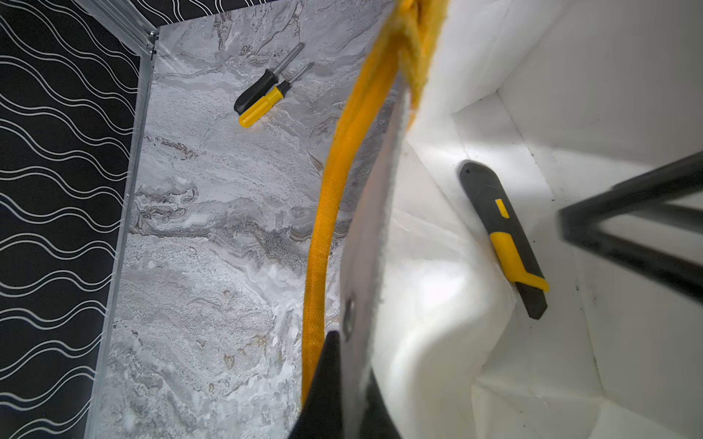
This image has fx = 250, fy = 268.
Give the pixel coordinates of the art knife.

<508, 236>

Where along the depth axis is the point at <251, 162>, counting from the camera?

Looks like 358 millimeters.

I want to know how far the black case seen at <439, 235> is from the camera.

I don't see any black case in this image.

